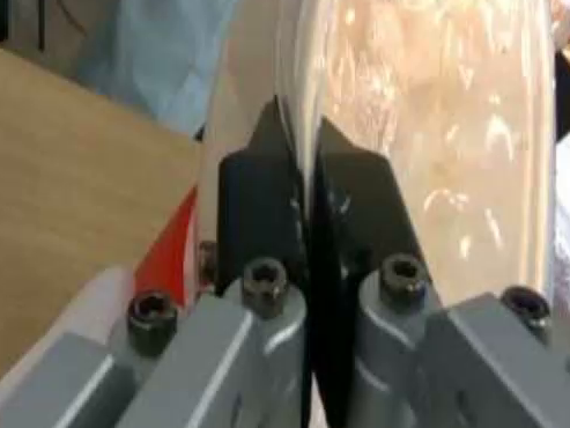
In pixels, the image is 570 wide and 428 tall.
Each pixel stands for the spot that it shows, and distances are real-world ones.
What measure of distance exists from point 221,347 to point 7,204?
1.393 ft

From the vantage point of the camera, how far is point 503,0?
0.663 feet

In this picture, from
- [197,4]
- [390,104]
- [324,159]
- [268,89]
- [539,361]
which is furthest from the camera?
[197,4]

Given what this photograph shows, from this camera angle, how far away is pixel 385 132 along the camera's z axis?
0.631 feet

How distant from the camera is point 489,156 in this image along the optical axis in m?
0.207

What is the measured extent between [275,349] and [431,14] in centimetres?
13.1

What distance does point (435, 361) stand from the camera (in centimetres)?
9.0

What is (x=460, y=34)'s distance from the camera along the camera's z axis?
199 millimetres

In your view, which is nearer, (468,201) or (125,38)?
(468,201)

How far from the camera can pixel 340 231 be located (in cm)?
10.9

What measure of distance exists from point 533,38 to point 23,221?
0.392m

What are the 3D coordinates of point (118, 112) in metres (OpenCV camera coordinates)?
(-0.185, -0.084, 0.609)

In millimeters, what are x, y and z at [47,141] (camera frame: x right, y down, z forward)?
(-222, -51, 510)

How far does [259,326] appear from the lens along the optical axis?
0.091m

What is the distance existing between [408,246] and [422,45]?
10.2 centimetres

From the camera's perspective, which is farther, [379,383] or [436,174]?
[436,174]

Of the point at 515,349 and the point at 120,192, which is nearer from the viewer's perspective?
the point at 515,349

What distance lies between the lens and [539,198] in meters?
0.211

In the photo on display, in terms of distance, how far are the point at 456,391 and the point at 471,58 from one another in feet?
0.447

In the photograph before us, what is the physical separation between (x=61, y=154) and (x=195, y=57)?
499 mm

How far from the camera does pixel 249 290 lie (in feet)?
0.315

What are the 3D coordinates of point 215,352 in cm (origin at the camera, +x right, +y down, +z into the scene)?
(-1.0, 1.5, 8.2)

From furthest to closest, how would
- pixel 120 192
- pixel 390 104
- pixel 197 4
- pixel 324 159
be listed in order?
pixel 197 4
pixel 120 192
pixel 390 104
pixel 324 159
